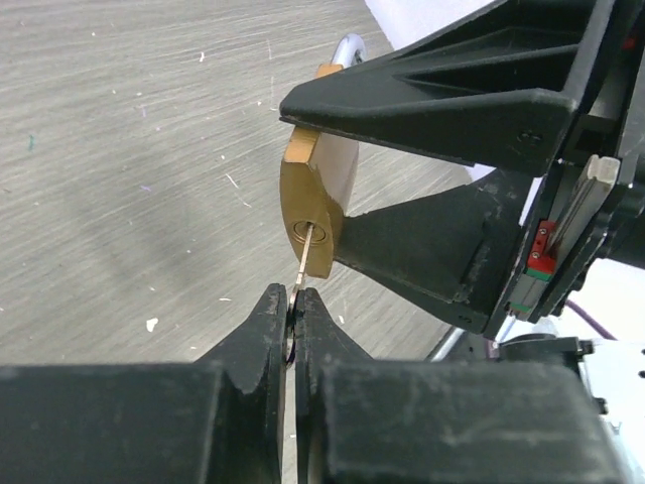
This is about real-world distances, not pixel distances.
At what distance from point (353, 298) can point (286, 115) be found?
33.3 cm

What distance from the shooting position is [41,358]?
271 millimetres

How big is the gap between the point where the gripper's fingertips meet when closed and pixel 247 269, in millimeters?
243

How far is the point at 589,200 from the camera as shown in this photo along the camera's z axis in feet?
0.38

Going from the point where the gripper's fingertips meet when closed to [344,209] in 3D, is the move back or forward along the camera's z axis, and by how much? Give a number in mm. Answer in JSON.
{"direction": "forward", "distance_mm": 26}

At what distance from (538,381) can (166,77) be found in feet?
1.42

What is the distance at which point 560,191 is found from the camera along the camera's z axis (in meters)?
0.15

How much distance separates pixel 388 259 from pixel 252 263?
8.88 inches

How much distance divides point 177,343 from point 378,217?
21.0cm

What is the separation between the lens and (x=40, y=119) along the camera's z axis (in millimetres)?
317

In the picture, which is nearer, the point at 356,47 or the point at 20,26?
the point at 356,47

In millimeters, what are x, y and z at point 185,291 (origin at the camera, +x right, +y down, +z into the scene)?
(-110, 40, 344)

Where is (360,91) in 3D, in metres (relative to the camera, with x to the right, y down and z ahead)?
(0.011, -0.044, 0.128)

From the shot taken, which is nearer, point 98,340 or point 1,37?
point 98,340

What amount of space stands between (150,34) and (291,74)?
16.2 centimetres

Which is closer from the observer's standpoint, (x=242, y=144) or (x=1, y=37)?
(x=1, y=37)

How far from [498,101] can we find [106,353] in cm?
29.4

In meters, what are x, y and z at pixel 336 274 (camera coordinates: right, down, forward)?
(0.013, 0.033, 0.445)

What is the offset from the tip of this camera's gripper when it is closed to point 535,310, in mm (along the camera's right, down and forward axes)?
(85, 5, 5)

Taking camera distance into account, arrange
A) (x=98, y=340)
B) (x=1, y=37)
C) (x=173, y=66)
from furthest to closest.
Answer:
1. (x=173, y=66)
2. (x=1, y=37)
3. (x=98, y=340)

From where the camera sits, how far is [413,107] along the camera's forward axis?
113 mm

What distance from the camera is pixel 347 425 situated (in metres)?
0.03

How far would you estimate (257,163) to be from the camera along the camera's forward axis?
16.94 inches

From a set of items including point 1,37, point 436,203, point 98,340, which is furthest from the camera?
point 1,37

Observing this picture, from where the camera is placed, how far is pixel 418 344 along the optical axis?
1.591ft

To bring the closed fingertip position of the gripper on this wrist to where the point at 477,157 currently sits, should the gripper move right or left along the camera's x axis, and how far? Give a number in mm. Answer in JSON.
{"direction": "right", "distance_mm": 51}

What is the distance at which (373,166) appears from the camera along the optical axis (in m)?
0.54
